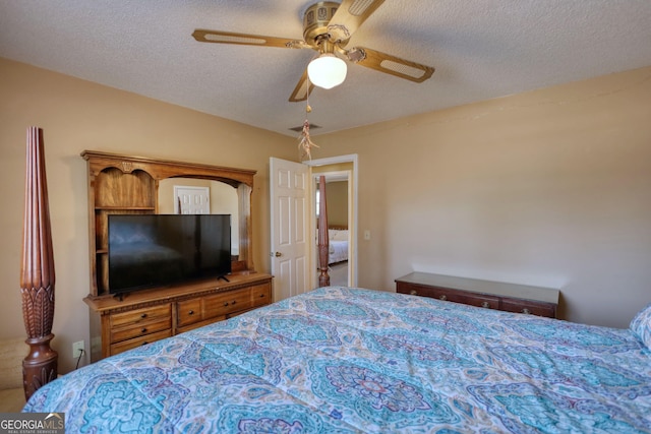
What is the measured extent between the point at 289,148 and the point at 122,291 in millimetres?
2596

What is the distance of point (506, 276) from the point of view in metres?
2.78

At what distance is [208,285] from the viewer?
9.14 feet

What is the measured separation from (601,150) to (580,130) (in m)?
0.23

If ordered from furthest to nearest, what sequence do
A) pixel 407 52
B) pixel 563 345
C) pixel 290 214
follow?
pixel 290 214
pixel 407 52
pixel 563 345

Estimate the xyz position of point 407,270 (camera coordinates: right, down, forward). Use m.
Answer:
(0.93, 0.61, 3.36)

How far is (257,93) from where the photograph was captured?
2.61 m

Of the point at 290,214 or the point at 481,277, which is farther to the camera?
the point at 290,214

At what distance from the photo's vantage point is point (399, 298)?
202 cm

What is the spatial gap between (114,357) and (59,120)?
6.76ft

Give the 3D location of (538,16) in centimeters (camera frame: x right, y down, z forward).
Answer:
(116, -109, 161)

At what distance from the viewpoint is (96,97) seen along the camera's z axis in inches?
95.1

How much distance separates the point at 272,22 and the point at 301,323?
65.3 inches

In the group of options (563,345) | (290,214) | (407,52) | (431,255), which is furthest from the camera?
(290,214)

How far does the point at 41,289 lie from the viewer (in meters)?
1.16

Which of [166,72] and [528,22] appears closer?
[528,22]

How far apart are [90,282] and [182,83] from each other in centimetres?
178

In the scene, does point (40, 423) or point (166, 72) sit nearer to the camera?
point (40, 423)

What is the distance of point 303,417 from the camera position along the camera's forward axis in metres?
0.83

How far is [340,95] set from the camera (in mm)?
2678

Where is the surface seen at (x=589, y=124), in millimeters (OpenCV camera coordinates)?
(2145, -752, 2406)

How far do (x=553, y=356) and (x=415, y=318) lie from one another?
0.61 metres

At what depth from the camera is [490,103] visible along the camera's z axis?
283 centimetres
